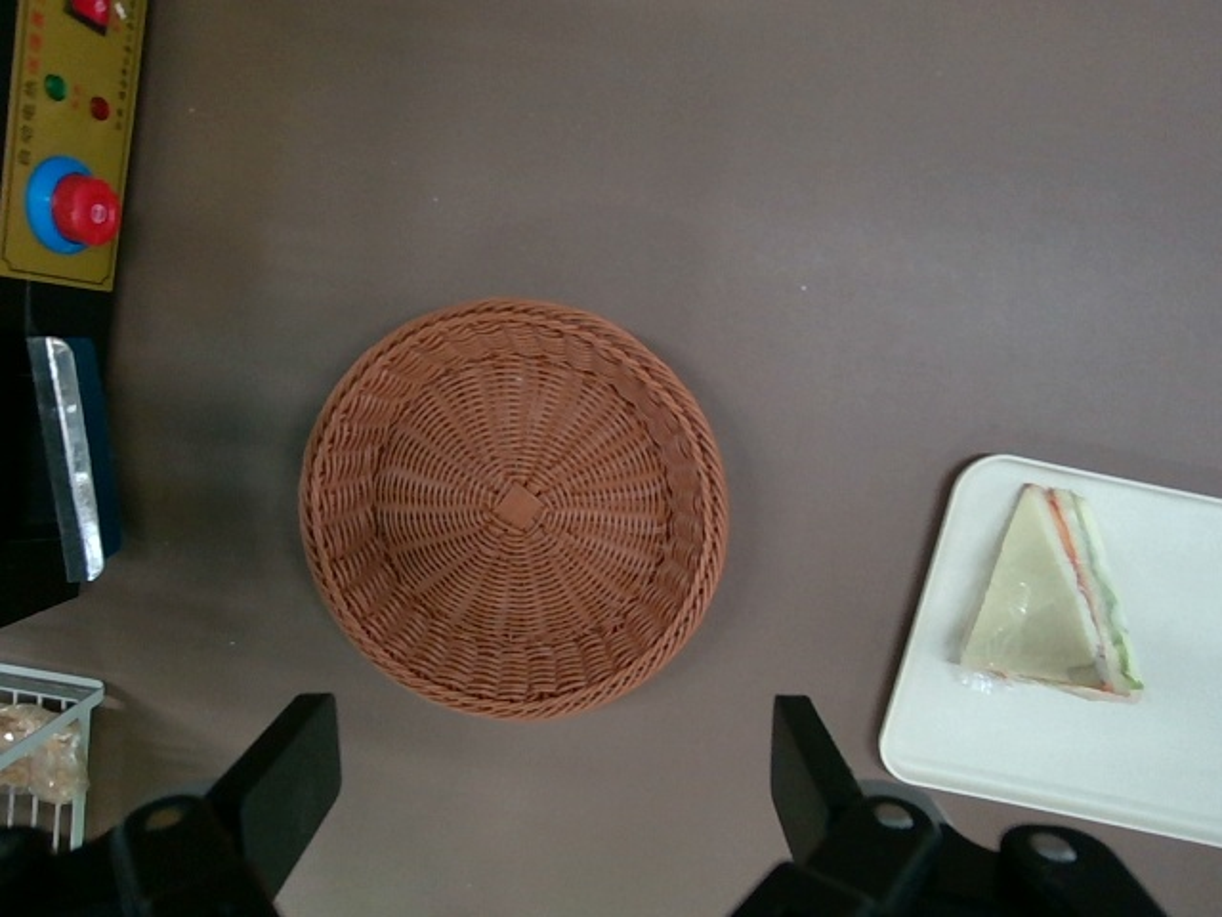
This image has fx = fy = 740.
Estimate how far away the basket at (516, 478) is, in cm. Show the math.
Real size ≈ 29.3 cm
Edges: (300, 510), (726, 510)
Size in the image = 726 - 300 = 426 px
Depth = focal length * real size / size in the image = 740 * 29.3 / 426 = 50.9 cm
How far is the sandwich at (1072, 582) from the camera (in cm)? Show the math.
Real size ≈ 13.1 cm
Edges: (1049, 683), (1089, 510)
Size in the image = sqrt((1089 - 1049)^2 + (683 - 510)^2) = 178 px
Depth = focal length * real size / size in the image = 740 * 13.1 / 178 = 54.5 cm
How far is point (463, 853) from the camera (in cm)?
60.5
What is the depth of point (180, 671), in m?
0.587
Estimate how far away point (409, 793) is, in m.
0.598
